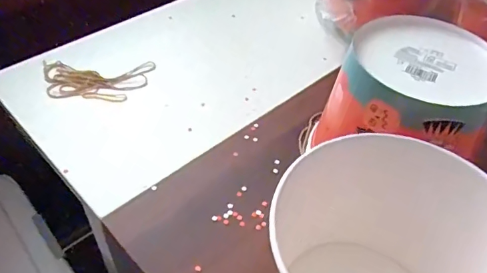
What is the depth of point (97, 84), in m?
0.554
